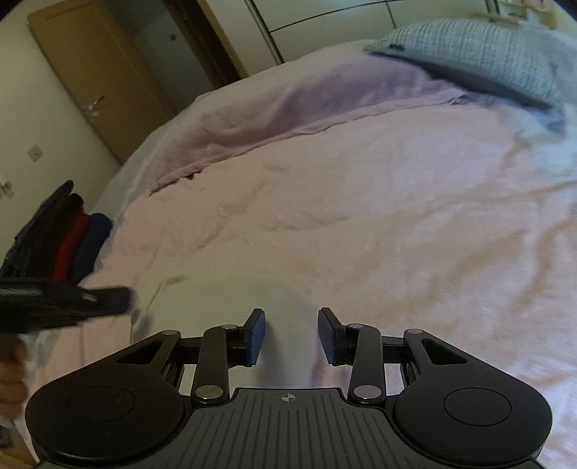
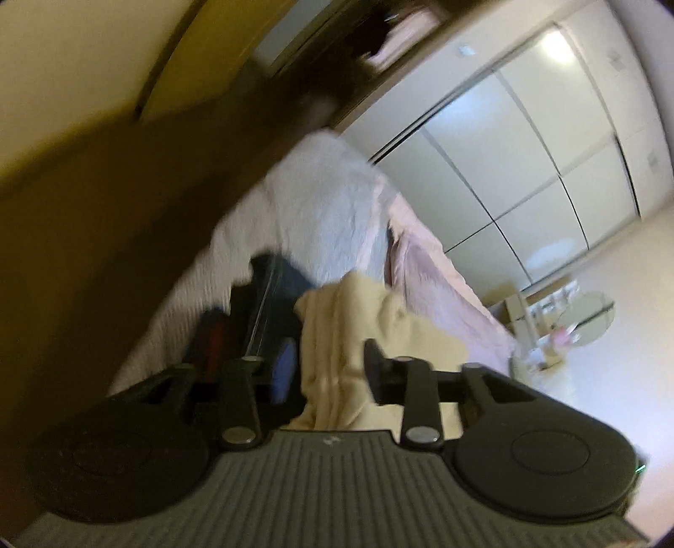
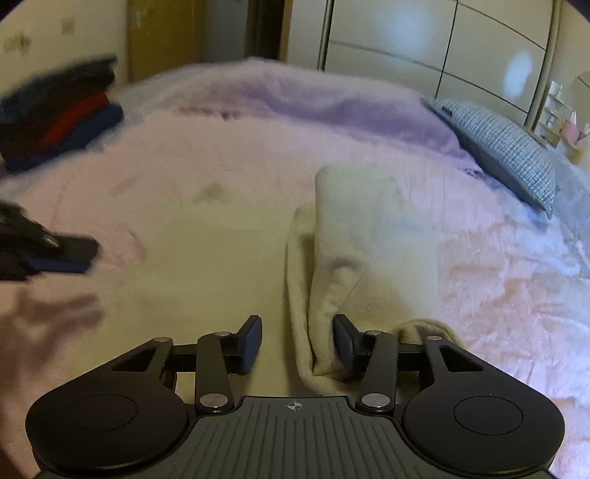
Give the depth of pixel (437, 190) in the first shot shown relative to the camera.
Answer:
0.261 m.
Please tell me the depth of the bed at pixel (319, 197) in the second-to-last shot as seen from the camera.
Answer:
0.667 m.
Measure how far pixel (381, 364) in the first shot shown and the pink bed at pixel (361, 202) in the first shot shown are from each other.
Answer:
0.248 m.
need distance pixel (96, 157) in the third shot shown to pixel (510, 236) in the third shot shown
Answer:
0.821 m.
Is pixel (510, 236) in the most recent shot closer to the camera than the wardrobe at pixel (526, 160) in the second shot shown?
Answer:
Yes.
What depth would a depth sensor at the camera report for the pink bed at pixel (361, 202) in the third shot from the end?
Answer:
0.295 m.
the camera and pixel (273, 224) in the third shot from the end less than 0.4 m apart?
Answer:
Yes.
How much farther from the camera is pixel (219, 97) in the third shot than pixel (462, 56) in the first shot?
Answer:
0.274 m.
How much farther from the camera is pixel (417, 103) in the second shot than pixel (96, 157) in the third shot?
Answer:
1.154 m.
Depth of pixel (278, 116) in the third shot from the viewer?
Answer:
0.582 m.
